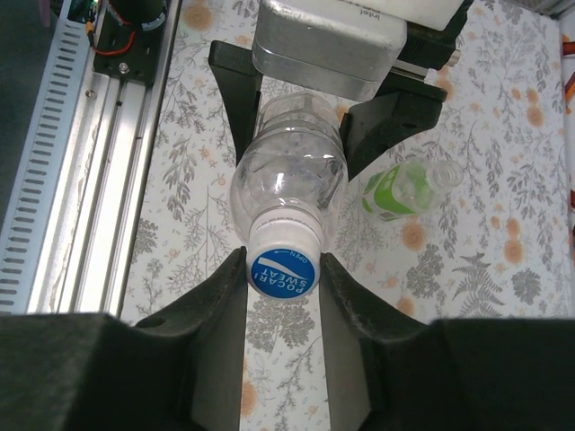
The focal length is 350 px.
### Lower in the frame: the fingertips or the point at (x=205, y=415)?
the point at (x=205, y=415)

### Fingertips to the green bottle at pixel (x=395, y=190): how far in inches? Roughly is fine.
~12 inches

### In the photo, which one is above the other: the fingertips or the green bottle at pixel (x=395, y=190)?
the green bottle at pixel (x=395, y=190)

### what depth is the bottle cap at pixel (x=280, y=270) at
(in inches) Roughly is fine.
~5 inches

